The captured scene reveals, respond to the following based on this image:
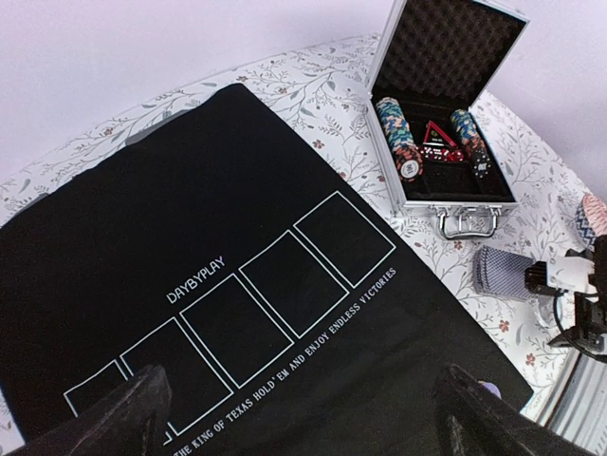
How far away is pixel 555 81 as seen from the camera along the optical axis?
51.7 cm

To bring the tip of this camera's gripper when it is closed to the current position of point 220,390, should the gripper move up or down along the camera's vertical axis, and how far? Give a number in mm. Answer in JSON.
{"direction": "down", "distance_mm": 103}

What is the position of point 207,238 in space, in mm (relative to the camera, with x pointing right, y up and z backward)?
(-102, -16, -344)

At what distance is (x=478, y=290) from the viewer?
0.358 metres

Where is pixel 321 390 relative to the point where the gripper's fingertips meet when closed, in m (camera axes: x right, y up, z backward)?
(0.020, -0.107, -0.186)

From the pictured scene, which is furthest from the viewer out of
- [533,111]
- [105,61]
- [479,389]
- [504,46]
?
[533,111]

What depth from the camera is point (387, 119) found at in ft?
1.443

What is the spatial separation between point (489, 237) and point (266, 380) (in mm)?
348

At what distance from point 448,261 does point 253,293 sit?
0.786ft

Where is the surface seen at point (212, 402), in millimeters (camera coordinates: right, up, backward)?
(-81, -164, -261)

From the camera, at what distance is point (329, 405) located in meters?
0.273

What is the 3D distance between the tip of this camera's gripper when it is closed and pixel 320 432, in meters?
0.219

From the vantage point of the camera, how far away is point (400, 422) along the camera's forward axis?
27.0 cm

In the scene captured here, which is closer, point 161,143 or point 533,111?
point 161,143

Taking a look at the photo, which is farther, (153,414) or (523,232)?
(523,232)

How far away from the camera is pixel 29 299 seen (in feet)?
0.894

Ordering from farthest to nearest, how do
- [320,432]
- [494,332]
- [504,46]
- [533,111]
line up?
[533,111], [504,46], [494,332], [320,432]

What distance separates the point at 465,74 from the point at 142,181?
512 millimetres

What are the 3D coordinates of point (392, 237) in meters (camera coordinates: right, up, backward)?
(0.106, -0.016, -0.364)

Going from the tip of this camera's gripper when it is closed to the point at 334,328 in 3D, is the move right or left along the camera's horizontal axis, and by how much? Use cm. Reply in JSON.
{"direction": "right", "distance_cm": 3.4}

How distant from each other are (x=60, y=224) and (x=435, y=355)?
0.465 m

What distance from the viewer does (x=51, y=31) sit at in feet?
0.872

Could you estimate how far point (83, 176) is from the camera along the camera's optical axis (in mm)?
365

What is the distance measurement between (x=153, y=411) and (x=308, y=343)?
0.772ft

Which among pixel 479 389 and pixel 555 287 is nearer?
pixel 479 389

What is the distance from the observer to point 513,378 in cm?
29.3
